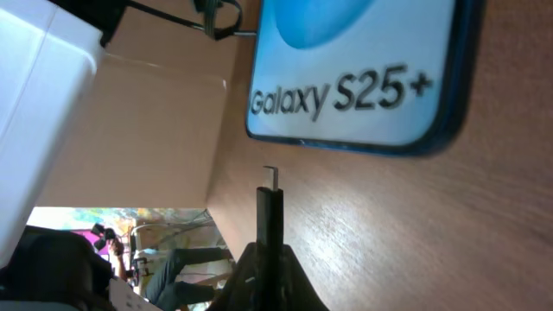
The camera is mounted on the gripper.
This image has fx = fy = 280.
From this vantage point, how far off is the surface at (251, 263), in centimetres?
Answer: 7.7 cm
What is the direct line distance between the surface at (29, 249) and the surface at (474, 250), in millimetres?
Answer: 380 mm
